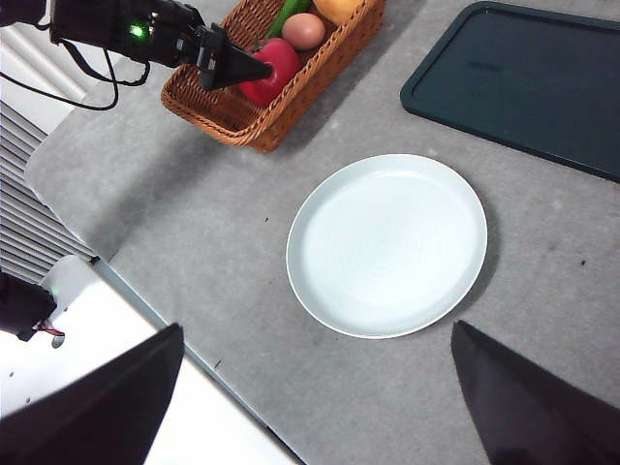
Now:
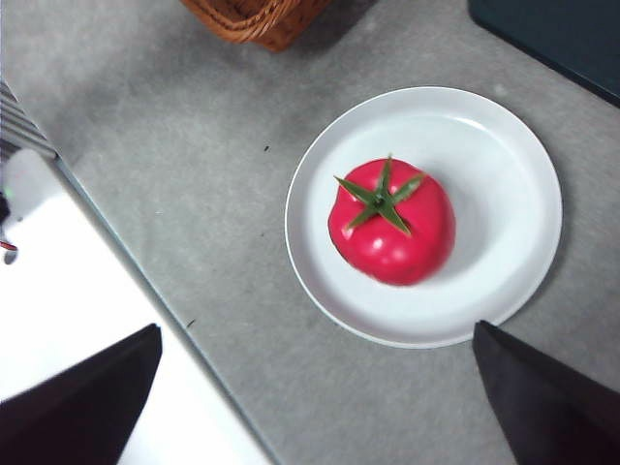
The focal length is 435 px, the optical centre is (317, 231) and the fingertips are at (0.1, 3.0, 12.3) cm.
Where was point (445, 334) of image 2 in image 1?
[420, 323]
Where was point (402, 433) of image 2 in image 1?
[401, 412]
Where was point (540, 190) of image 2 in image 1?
[471, 211]
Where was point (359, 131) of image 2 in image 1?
[336, 193]
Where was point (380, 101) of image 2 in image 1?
[348, 170]
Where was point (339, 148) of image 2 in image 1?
[322, 208]
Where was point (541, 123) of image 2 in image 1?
[464, 168]
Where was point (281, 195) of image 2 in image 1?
[281, 250]
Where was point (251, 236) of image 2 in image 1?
[261, 286]
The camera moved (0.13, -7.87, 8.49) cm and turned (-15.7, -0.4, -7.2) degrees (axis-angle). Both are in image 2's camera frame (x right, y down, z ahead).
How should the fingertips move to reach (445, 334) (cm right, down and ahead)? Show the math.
In image 1: (420, 323)
Lens distortion: small
Without the rotation = (420, 323) rotated by (15.7, 0.4, 7.2) degrees = (416, 215)
Disparity in y = 215 - 334 = -119 px
Pixels from centre = 215 - 231 = -16 px
Depth = (focal length · move down - pixels from centre · move ahead) / disparity = (435 · (-7.87) - (-16) · 8.49) / (-119) = (-3423.45 - (-135.84)) / (-119) = -3287.61 / (-119) = 27.6 cm
Right of the camera = (x - centre x) · depth / focal length = (445 - 317) · 27.6 / 435 = 8.1 cm
Down from the camera = (y - centre y) · depth / focal length = (334 - 231) · 27.6 / 435 = 6.5 cm
Offset = (right, down, depth) - fingertips = (8.1, 6.5, 27.6) - (0.1, 3.0, 12.3) = (8.0, 3.5, 15.3) cm
Between the fingers? no
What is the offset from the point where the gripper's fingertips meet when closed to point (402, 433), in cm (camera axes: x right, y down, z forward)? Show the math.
In image 1: (401, 412)
Lens distortion: small
Without the rotation = (401, 412) rotated by (15.7, 0.4, 7.2) degrees = (383, 292)
Disparity in y = 292 - 433 = -141 px
Pixels from centre = 292 - 231 = 61 px
Depth = (focal length · move down - pixels from centre · move ahead) / disparity = (435 · (-7.87) - 61 · 8.49) / (-141) = (-3423.45 - 517.89) / (-141) = -3941.34 / (-141) = 28.0 cm
Right of the camera = (x - centre x) · depth / focal length = (402 - 317) · 28.0 / 435 = 5.5 cm
Down from the camera = (y - centre y) · depth / focal length = (433 - 231) · 28.0 / 435 = 13.0 cm
Offset = (right, down, depth) - fingertips = (5.5, 13.0, 28.0) - (0.1, 3.0, 12.3) = (5.4, 10.0, 15.7) cm
Between the fingers? no
